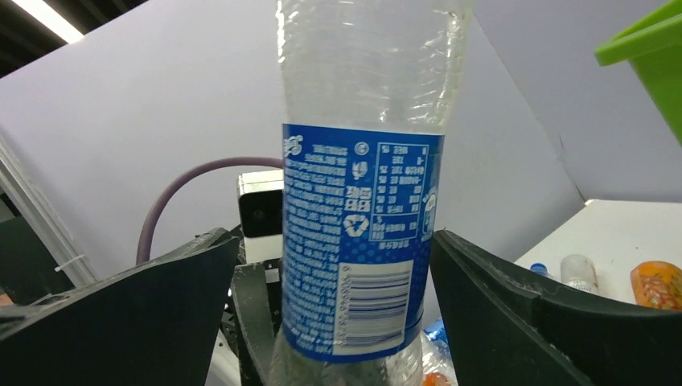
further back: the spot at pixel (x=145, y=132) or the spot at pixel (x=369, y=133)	the spot at pixel (x=145, y=132)
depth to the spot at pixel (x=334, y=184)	10.2 cm
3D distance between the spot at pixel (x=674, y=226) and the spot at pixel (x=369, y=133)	79.0 cm
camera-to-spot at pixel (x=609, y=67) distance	64.0 cm
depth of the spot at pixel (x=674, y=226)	61.7 cm
